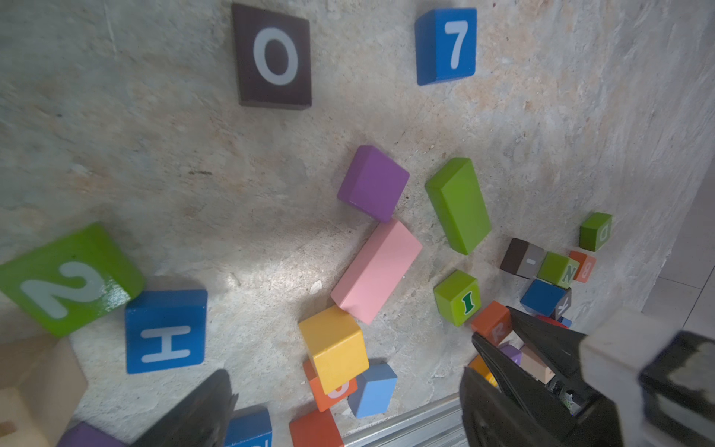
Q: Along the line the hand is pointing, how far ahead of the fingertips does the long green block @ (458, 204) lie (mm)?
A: Approximately 91 mm
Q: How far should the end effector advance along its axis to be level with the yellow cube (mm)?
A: Approximately 30 mm
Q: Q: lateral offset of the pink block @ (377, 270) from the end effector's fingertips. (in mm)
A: Right by 18 mm
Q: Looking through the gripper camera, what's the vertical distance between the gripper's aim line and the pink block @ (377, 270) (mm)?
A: Up by 3 mm
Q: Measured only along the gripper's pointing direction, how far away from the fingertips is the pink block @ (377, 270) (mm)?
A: Approximately 61 mm
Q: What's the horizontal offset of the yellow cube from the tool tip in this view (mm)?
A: Left by 7 mm
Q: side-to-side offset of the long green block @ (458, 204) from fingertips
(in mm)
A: Right by 73 mm
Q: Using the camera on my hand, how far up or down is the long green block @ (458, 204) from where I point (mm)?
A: Up by 31 mm
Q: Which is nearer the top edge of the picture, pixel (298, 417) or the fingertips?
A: The fingertips
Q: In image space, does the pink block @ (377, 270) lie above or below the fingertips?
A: Above
